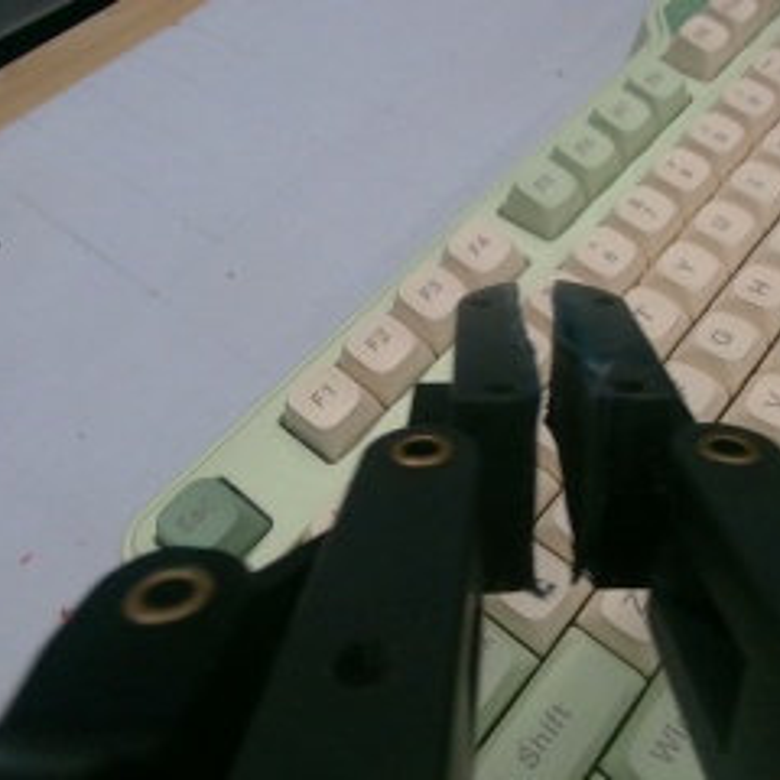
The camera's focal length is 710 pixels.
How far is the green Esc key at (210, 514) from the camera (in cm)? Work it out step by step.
Actual size ≈ 2.2 cm
Edge pixels: (166, 507), (271, 524)
Size in the image = sqrt((271 - 166)^2 + (524 - 507)^2) = 106 px
Distance from the camera = focal length * actual size / size in the image = 710 * 2.2 / 106 = 14.7 cm
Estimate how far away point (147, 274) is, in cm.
25.3
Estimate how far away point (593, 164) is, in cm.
20.0
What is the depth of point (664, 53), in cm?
23.2
